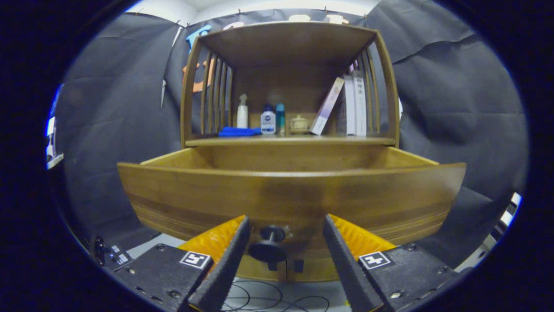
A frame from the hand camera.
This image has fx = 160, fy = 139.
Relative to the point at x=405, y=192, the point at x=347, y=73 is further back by 45.9 centimetres.
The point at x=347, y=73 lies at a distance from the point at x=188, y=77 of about 63.4 centimetres.
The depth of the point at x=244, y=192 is 14.2 centimetres.
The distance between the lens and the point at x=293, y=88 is 64.7 centimetres.
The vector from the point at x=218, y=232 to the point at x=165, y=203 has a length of 11.0 centimetres.
